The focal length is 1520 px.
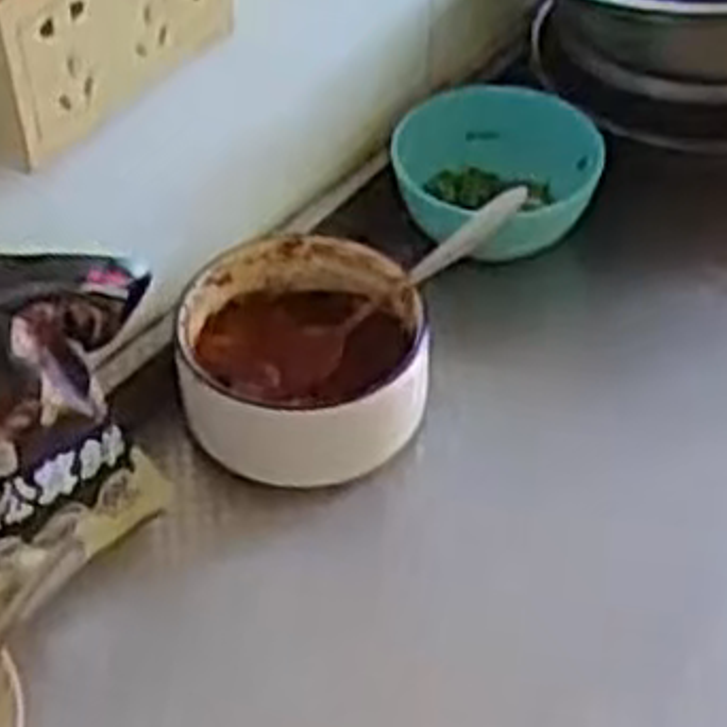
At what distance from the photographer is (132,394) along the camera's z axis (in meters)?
0.771

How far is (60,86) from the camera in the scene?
0.634 m

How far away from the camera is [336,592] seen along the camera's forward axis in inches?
29.62

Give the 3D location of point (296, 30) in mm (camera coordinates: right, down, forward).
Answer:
(-56, -273, 1271)

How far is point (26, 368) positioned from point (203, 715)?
0.602 ft

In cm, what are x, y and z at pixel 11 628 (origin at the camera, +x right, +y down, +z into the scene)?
(-14.9, 11.2, 63.3)

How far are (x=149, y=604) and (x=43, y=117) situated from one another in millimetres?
244

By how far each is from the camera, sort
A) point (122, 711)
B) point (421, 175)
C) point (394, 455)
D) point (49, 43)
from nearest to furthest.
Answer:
point (49, 43) < point (122, 711) < point (394, 455) < point (421, 175)

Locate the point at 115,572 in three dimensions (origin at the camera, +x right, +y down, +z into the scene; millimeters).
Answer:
(-123, 104, 743)

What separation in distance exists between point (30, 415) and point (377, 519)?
19.7 centimetres

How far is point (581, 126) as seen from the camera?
894 millimetres

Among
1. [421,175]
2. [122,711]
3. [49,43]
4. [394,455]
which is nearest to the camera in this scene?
[49,43]

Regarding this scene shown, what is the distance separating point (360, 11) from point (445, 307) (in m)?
0.473

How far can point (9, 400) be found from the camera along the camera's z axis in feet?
2.183

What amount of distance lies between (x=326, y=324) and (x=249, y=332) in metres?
0.042

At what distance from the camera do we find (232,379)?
788 millimetres

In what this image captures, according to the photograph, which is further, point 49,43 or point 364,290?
point 364,290

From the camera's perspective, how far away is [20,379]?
2.186 feet

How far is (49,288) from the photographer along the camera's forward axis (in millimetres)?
671

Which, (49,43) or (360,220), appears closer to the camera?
(49,43)

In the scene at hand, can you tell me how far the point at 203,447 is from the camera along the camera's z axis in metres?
0.764

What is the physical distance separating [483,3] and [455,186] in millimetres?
118

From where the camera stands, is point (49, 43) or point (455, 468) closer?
point (49, 43)
